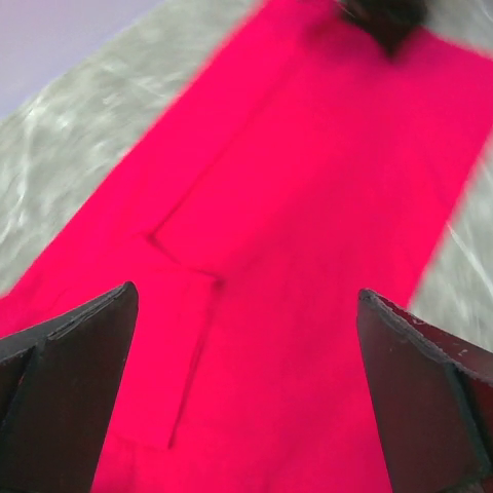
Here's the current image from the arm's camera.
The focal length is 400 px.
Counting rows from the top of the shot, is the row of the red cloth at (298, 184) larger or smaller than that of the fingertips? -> Smaller
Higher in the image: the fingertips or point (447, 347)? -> The fingertips
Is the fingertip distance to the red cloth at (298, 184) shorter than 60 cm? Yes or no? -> Yes
